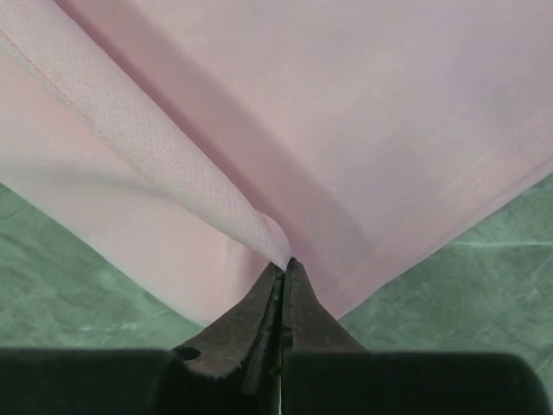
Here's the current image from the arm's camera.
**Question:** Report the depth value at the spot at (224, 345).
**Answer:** Roughly 8.0 centimeters.

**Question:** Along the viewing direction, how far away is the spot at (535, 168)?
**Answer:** About 17.8 centimeters from the camera.

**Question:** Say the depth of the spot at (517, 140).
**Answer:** That's 17.4 centimeters.

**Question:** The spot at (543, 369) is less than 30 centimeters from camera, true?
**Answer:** yep

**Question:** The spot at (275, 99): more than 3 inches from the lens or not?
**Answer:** yep

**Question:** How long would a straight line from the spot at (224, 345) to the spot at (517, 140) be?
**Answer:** The distance is about 15.2 centimeters.

